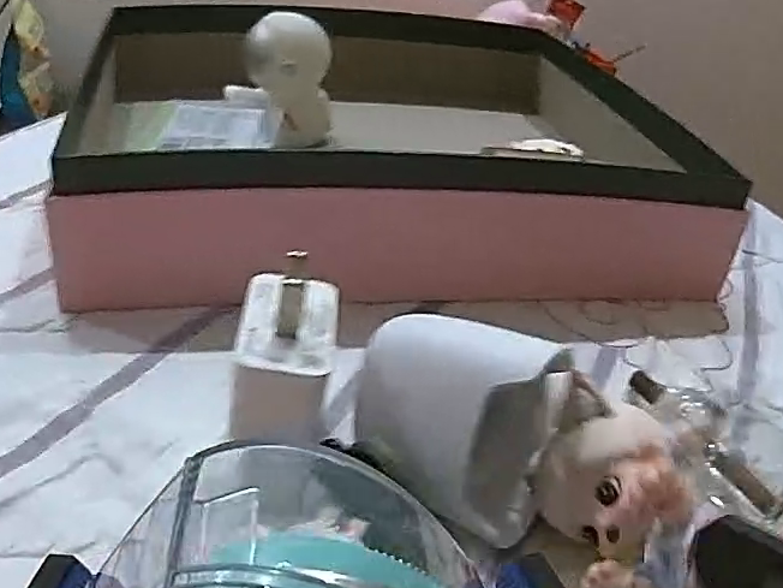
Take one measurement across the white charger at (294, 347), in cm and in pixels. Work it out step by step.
Physical span ≈ 2.3 cm
Endpoints: (235, 342), (333, 351)
Span in pixels = √((333 − 235)² + (351 − 342)²) = 98 px
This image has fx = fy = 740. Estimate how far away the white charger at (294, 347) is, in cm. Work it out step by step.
Distance from the camera = focal length × physical span ÷ span in pixels = 740 × 2.3 ÷ 98 = 17.4 cm
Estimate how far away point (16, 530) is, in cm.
17.9
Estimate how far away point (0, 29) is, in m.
1.21
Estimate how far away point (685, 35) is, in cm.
138.3
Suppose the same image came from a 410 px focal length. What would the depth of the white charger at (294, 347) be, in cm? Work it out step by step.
Distance from the camera = focal length × physical span ÷ span in pixels = 410 × 2.3 ÷ 98 = 9.6 cm
